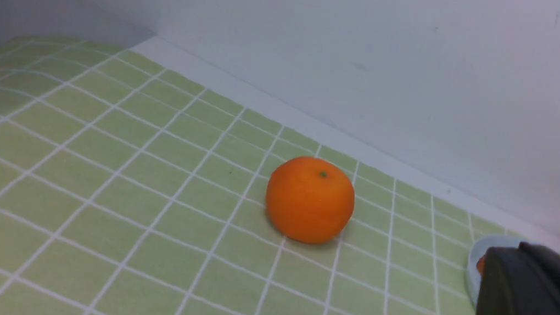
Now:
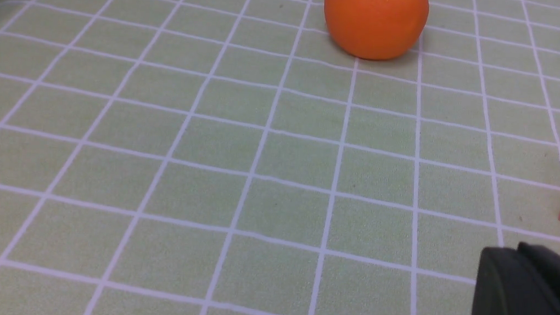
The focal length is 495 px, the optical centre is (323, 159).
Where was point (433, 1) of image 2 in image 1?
[360, 197]
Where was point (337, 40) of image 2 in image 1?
[272, 218]
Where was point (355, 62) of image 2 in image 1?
[282, 240]
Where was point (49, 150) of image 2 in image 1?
out of view
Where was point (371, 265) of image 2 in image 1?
out of view
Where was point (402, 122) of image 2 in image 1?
[311, 307]
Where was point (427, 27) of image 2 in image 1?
[351, 220]
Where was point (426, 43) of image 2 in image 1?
[347, 233]
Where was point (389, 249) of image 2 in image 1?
out of view
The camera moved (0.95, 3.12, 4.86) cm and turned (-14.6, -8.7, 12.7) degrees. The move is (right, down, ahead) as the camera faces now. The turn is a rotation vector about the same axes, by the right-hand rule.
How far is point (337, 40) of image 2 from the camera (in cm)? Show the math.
In image 1: (272, 218)
Lens distortion: small
Without the rotation = (272, 218) rotated by (14.6, 8.7, -12.7) degrees = (347, 93)
Shift in y = 93 − 40 = 53 px
Pixels from centre = 93 − 159 = -66 px
Depth = (focal length × move down − pixels from centre × move ahead) ÷ shift = (495 × 3.12 − (-66) × 4.86) ÷ 53 = (1544.4 − (-320.76)) ÷ 53 = 1865.16 ÷ 53 = 35.2 cm
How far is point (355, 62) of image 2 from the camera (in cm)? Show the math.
In image 1: (282, 240)
Lens distortion: small
Without the rotation = (282, 240) rotated by (14.6, 8.7, -12.7) degrees = (362, 112)
Shift in y = 112 − 62 = 50 px
Pixels from centre = 112 − 159 = -47 px
Depth = (focal length × move down − pixels from centre × move ahead) ÷ shift = (495 × 3.12 − (-47) × 4.86) ÷ 50 = (1544.4 − (-228.42)) ÷ 50 = 1772.82 ÷ 50 = 35.5 cm
